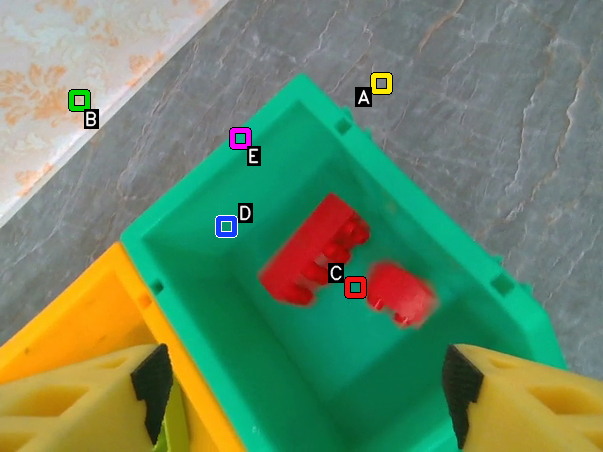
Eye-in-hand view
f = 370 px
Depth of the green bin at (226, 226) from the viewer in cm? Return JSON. {"result_cm": 21.7}
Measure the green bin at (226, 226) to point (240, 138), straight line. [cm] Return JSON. {"result_cm": 6.3}
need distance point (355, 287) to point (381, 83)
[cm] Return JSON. {"result_cm": 13.5}
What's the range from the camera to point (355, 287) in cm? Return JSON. {"result_cm": 22.1}
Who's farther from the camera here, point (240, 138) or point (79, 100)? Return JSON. {"result": "point (79, 100)"}
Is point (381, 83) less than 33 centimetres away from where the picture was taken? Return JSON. {"result": true}
